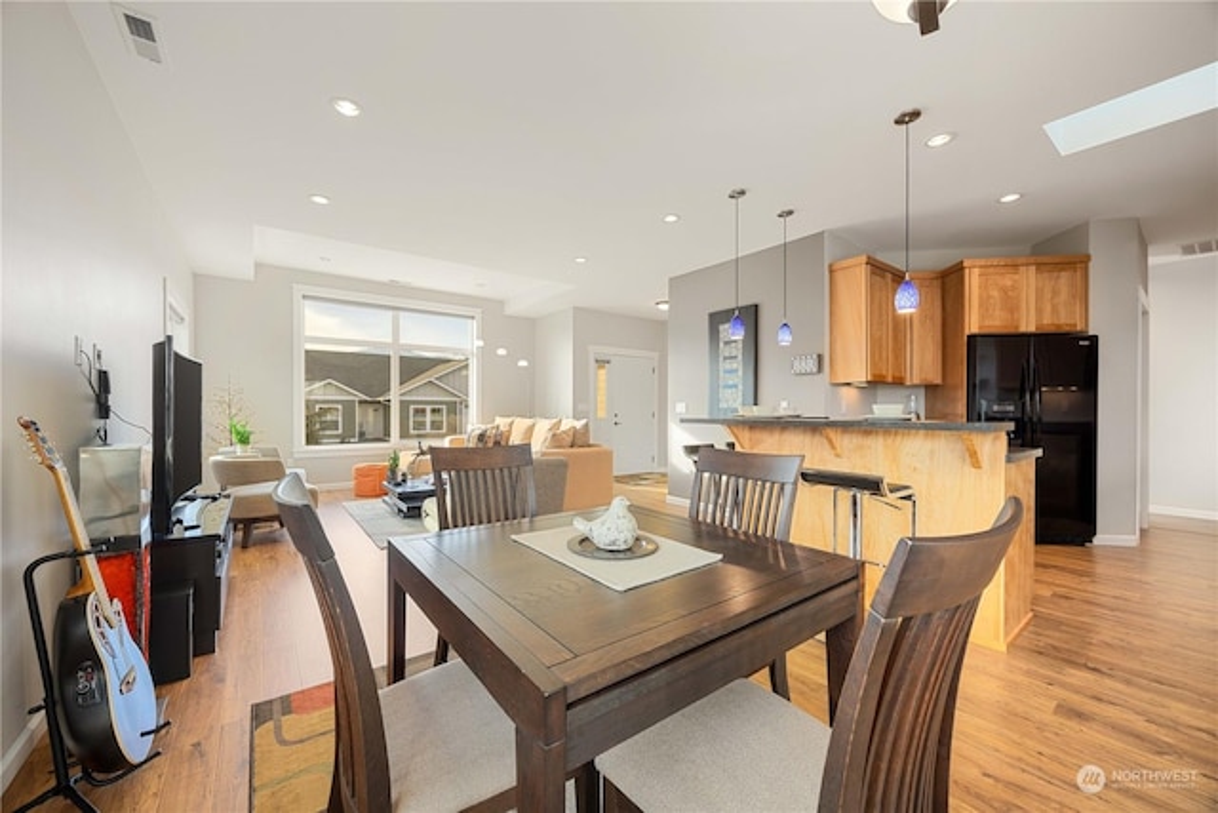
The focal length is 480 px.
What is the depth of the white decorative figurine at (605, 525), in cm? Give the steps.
Edge pixels: (577, 531), (630, 502)
Physical span ≈ 16.6 cm
Span in pixels = √((630 - 577)² + (531 - 502)²) = 60 px
Depth = focal length · physical span / span in pixels = 480 · 16.6 / 60 = 132.8 cm
